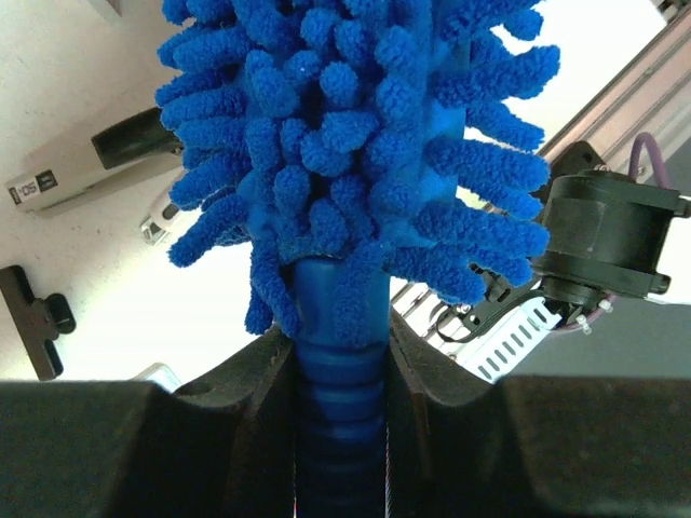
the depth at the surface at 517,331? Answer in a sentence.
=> The camera is 0.405 m from the surface at 517,331.
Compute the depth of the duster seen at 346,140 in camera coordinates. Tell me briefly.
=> About 0.081 m from the camera.
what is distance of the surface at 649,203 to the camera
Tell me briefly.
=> 0.249 m.
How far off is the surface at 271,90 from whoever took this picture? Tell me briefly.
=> About 0.084 m from the camera.
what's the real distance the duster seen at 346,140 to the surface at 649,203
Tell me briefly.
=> Approximately 0.247 m.
